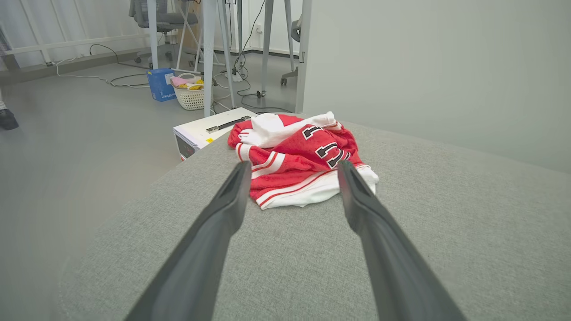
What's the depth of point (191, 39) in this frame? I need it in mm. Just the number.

2393

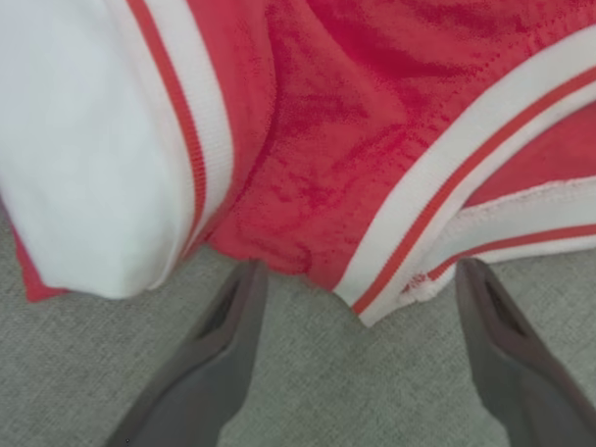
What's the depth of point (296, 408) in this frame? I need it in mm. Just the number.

147

